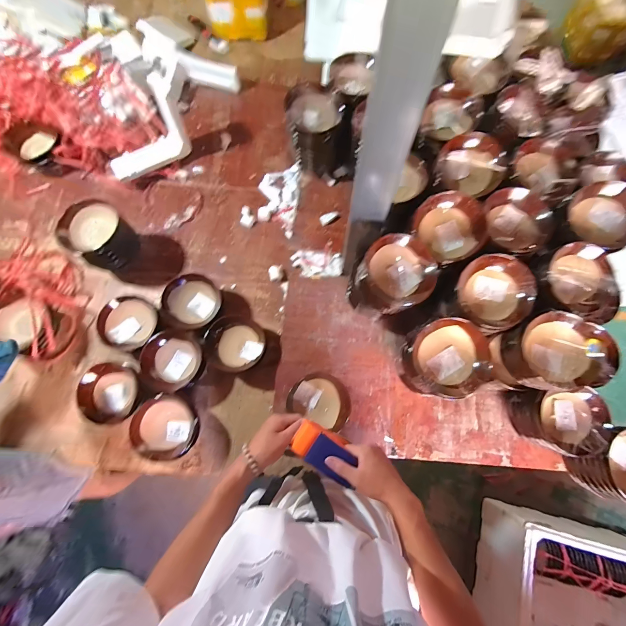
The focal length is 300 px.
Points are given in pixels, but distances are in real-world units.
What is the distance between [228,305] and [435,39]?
2.323 feet

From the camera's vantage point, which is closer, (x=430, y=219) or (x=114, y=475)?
(x=430, y=219)

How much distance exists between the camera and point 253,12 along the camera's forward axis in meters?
1.184

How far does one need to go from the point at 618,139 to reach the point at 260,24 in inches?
72.28

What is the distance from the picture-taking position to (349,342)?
0.868m

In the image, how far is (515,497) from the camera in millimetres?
1377

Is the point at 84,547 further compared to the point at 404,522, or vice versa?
the point at 84,547

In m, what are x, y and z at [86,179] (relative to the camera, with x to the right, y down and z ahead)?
(-0.779, -0.456, 1.095)

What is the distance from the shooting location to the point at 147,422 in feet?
2.622

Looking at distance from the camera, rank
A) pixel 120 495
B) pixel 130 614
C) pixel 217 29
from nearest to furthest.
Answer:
pixel 130 614 < pixel 217 29 < pixel 120 495

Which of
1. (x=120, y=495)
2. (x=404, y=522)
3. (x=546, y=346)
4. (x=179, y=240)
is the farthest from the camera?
(x=120, y=495)

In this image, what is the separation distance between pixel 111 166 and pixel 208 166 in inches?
11.74

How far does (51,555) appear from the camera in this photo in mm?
1242

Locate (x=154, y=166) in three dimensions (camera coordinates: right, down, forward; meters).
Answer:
(-0.534, -0.493, 1.065)

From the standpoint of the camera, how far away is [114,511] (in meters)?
1.404

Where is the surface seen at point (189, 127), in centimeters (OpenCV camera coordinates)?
(-44.3, -66.6, 112.9)

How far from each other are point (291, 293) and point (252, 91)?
82.9 centimetres

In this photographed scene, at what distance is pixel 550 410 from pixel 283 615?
73.1 centimetres

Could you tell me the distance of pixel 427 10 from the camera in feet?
1.087

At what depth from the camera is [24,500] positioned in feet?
2.404

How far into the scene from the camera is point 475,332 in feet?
2.001

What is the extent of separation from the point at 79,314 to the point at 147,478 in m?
1.005

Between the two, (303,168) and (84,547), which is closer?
(303,168)
